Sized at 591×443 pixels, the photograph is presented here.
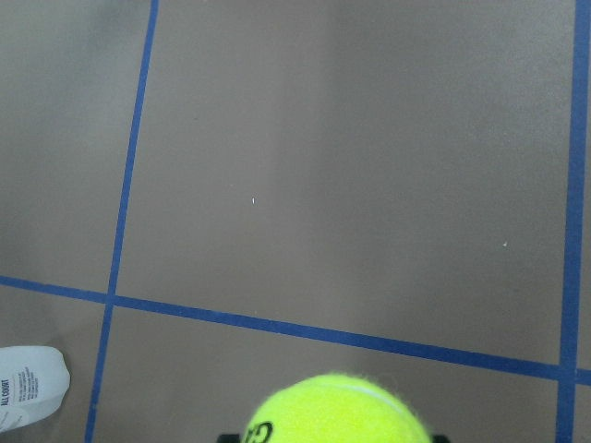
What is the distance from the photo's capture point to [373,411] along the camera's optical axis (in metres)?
0.14

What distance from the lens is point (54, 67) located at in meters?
0.51

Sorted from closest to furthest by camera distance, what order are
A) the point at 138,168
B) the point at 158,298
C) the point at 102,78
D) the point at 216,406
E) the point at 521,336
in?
1. the point at 521,336
2. the point at 216,406
3. the point at 158,298
4. the point at 138,168
5. the point at 102,78

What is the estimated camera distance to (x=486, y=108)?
326mm

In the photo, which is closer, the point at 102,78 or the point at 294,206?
the point at 294,206

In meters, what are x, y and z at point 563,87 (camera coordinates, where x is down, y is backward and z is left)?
(-0.097, -0.309, -0.195)

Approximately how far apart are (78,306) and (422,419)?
34.8 centimetres

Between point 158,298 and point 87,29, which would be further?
point 87,29

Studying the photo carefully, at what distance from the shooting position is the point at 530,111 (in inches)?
12.39

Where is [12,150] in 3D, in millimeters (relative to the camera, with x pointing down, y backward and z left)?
(-83, -512, 342)

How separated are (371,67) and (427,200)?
0.410 feet

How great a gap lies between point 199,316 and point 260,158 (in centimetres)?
15.5

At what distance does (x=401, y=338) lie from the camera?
0.33 meters

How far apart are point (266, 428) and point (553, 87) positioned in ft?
1.03

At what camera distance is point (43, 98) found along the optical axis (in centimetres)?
50.5

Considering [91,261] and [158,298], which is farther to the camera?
[91,261]

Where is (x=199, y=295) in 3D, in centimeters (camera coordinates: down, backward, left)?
(7.0, -39.2, 8.8)

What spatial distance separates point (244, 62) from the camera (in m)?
0.41

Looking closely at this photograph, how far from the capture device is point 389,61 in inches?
14.13

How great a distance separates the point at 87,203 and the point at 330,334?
0.975ft

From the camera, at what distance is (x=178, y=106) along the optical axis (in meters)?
0.43

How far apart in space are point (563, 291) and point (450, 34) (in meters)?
0.21

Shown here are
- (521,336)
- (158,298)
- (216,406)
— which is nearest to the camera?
(521,336)
